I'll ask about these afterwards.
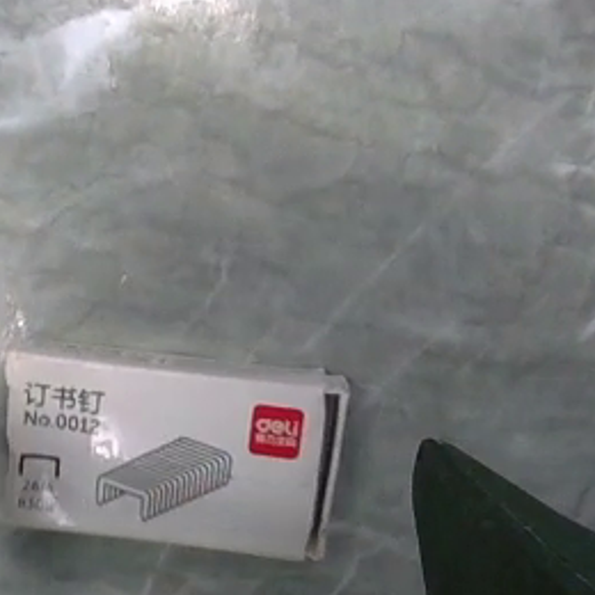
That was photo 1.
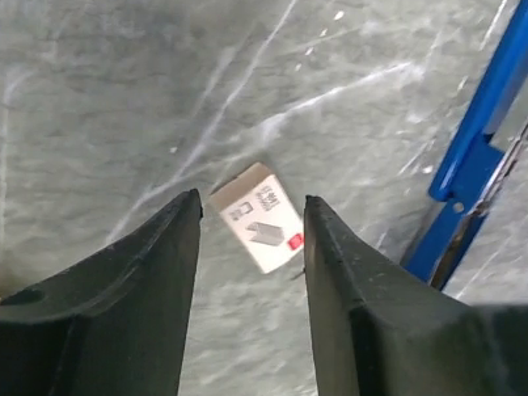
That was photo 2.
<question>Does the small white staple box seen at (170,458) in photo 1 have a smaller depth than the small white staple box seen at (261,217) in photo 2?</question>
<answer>yes</answer>
